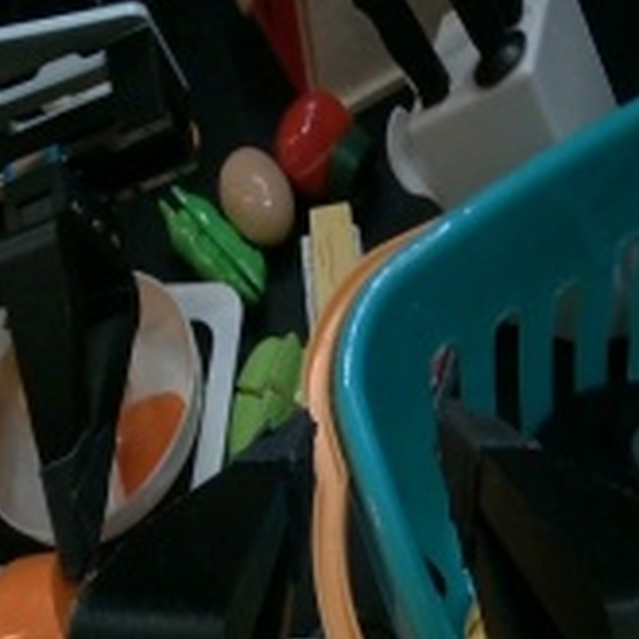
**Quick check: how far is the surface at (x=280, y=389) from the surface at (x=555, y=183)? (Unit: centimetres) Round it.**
Close to 15 centimetres.

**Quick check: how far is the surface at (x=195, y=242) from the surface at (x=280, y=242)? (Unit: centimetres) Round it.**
Close to 6 centimetres.

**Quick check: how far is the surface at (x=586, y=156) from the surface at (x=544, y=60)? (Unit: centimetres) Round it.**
Close to 4 centimetres.

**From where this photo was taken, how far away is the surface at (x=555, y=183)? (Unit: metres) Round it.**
About 0.24 metres.

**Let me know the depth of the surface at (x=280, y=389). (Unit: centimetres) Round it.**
About 32 centimetres from the camera.

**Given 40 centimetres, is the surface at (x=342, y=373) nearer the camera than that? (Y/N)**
Y.

